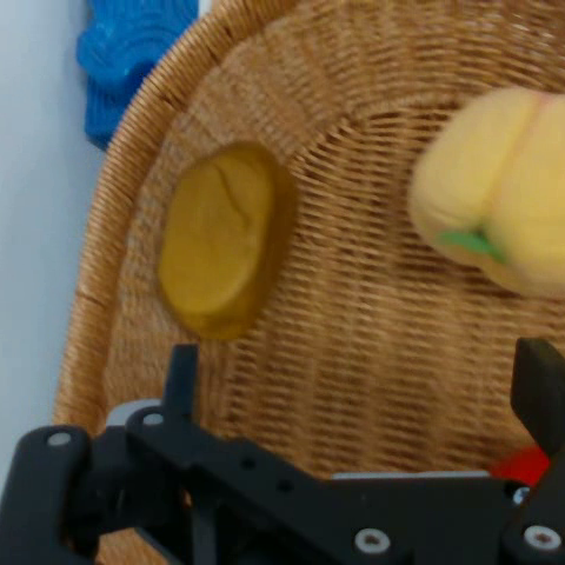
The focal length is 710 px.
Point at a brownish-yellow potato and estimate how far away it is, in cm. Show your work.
Pixel: (220, 240)
Endpoints: (192, 331), (255, 144)
Size in pixels = sqrt((255 - 192)^2 + (331 - 144)^2) = 197 px
True size: about 9.2 cm
Depth = focal length * true size / size in pixels = 710 * 9.2 / 197 = 33.2 cm
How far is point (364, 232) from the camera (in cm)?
34.2
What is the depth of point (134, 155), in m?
0.329
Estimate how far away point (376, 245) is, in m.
0.339
